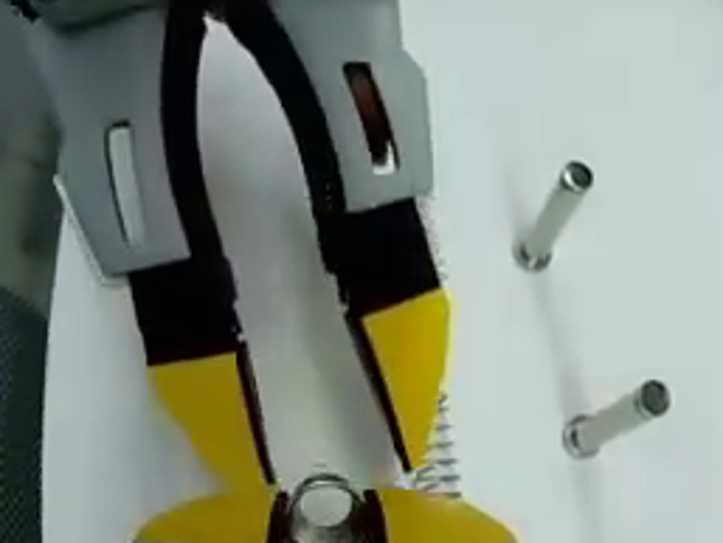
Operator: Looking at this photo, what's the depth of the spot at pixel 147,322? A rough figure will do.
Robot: 0.13 meters
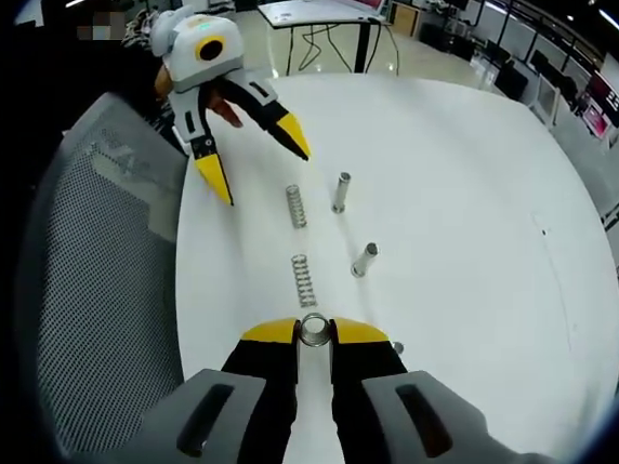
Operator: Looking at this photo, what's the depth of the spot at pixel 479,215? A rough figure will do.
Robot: 0.27 meters
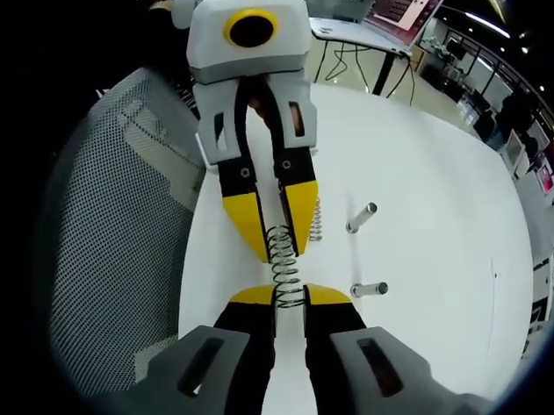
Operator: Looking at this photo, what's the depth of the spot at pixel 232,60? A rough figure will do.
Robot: 0.08 meters
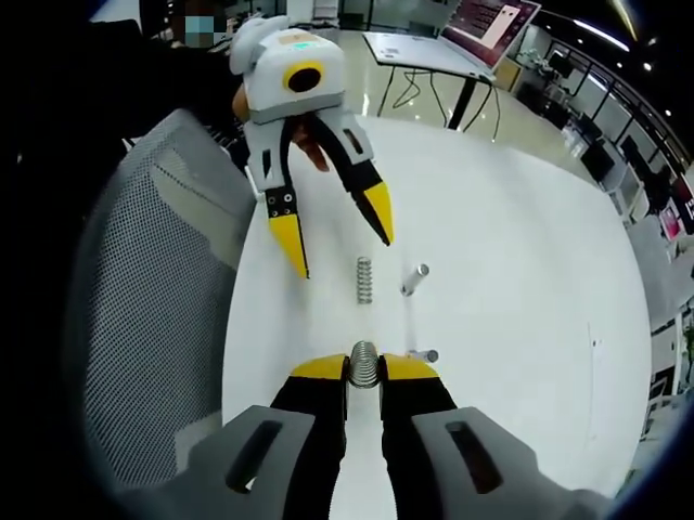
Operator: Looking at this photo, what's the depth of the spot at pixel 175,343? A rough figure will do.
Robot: 0.17 meters
